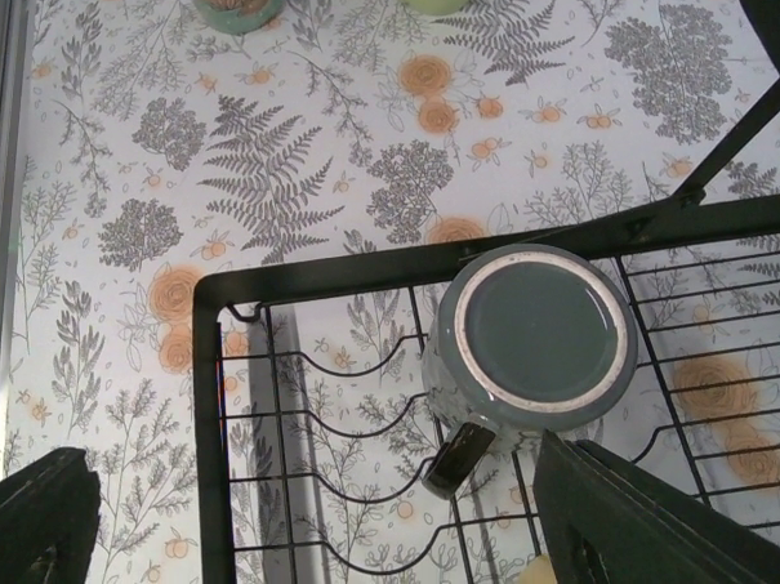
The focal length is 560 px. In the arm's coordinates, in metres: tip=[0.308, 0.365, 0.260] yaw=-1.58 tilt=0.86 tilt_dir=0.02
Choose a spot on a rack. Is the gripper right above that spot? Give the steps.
Rack: at (206, 417)
Going straight down, the gripper lands at: (351, 511)
Offset right in the picture ≈ -0.075 m
Offset up in the picture ≈ 0.045 m
Picture right, in the arm's axes = (cos(yaw), sin(yaw)) = (cos(-1.58), sin(-1.58)) = (-0.009, -1.000)
Picture up, in the arm's axes = (-sin(yaw), cos(yaw)) = (1.000, -0.009)
Move = offset right * picture right + offset up * picture up = -0.075 * (-0.009, -1.000) + 0.045 * (1.000, -0.009) = (0.046, 0.075) m
Target = tip + move = (0.308, 0.365) + (0.046, 0.075) = (0.354, 0.440) m
Length of the move = sqrt(0.046^2 + 0.075^2) = 0.088 m
Lined up (within 0.02 m)? 0.088 >= 0.02, so no
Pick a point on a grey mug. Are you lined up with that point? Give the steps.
Grey mug: at (527, 334)
Going straight down, the gripper lands at: (351, 511)
Offset right in the picture ≈ 0.078 m
Offset up in the picture ≈ 0.067 m
Picture right, in the arm's axes = (cos(yaw), sin(yaw)) = (cos(-1.58), sin(-1.58)) = (-0.009, -1.000)
Picture up, in the arm's axes = (-sin(yaw), cos(yaw)) = (1.000, -0.009)
Move = offset right * picture right + offset up * picture up = 0.078 * (-0.009, -1.000) + 0.067 * (1.000, -0.009) = (0.066, -0.079) m
Target = tip + move = (0.308, 0.365) + (0.066, -0.079) = (0.374, 0.286) m
Length of the move = sqrt(0.066^2 + (-0.079)^2) = 0.103 m
Lined up (within 0.02 m)? 0.103 >= 0.02, so no
